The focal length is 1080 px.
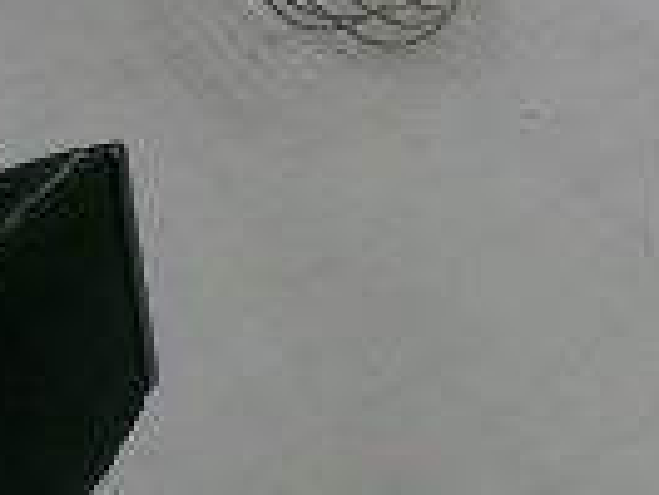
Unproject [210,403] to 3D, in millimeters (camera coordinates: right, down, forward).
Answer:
(-23, 32, 240)

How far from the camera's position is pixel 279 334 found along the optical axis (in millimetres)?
248

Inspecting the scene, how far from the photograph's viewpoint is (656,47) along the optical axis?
29.0 centimetres

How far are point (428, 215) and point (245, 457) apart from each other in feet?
0.239

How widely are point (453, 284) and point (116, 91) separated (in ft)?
0.408

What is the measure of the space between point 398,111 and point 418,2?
5.0 centimetres

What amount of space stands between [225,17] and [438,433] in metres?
0.163

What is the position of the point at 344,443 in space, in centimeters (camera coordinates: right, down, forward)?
(0.4, 3.9, 22.6)

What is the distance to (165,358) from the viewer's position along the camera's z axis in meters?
0.249

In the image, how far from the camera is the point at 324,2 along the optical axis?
0.330 metres

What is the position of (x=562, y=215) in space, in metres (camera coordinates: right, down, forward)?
(0.056, -0.008, 0.255)

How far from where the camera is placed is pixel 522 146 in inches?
10.76

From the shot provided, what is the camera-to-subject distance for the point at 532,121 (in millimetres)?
279

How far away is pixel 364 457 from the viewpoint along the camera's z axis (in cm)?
22.3

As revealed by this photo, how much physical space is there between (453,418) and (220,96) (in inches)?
4.97

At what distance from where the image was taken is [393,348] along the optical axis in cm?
23.9

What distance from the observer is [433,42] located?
0.309 metres
